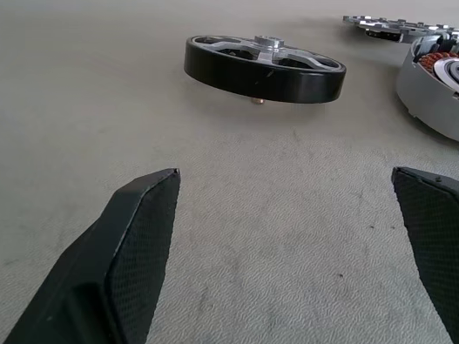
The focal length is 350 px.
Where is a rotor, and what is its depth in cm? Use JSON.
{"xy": [265, 68], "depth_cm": 14.4}
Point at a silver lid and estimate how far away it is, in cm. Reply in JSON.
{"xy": [400, 25], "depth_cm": 26.5}
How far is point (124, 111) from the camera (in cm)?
16.8
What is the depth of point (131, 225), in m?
0.066
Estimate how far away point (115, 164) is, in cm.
14.2
